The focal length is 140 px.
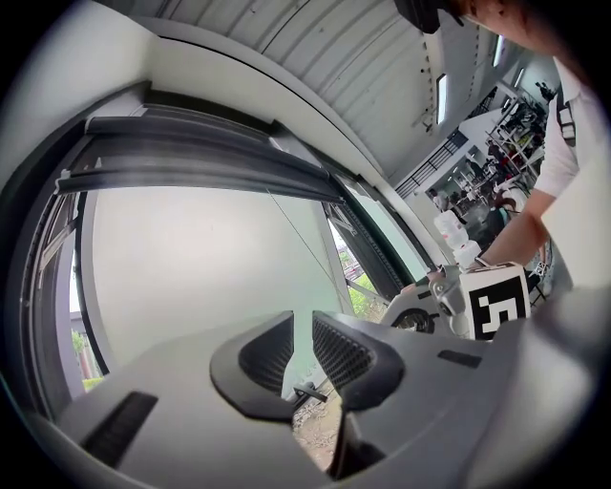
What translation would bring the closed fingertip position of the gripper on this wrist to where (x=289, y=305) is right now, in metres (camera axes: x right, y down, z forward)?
(-0.056, 0.151, 0.340)

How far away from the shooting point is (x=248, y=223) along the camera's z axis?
431 millimetres

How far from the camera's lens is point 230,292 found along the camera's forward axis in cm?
33.6

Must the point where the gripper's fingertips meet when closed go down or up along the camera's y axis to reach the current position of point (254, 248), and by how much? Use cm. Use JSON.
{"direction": "up", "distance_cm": 3.6}

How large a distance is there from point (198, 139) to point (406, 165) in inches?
179.37

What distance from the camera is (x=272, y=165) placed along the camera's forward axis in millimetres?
428

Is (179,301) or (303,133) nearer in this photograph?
(179,301)

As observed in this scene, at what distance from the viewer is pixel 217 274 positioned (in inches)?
12.77

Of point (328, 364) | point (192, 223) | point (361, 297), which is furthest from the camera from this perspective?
point (361, 297)

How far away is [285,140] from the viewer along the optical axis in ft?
2.699

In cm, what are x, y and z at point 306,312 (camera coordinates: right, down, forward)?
(0.9, 25.2, 49.0)

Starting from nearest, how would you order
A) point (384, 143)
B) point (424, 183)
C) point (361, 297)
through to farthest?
point (361, 297), point (384, 143), point (424, 183)

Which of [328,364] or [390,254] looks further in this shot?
[390,254]

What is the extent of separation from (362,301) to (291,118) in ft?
4.463

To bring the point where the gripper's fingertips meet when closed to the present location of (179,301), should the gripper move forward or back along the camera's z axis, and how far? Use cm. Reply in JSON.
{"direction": "forward", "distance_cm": 13.6}

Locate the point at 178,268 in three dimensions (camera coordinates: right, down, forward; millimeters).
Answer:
(-286, 58, 262)

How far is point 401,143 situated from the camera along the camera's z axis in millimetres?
2279

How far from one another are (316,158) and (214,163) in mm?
552

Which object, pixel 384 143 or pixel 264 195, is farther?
pixel 384 143

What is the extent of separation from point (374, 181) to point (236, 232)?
10.430 feet

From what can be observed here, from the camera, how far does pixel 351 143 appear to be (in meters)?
1.511

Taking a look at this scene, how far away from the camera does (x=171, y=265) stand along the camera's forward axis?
25.3cm

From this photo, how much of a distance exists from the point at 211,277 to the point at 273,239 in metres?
0.231

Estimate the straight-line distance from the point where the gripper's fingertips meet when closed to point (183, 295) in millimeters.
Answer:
320

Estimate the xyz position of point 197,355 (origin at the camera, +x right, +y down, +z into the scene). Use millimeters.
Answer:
(-240, 252, 227)

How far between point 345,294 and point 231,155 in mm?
683

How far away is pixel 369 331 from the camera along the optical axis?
7.1cm
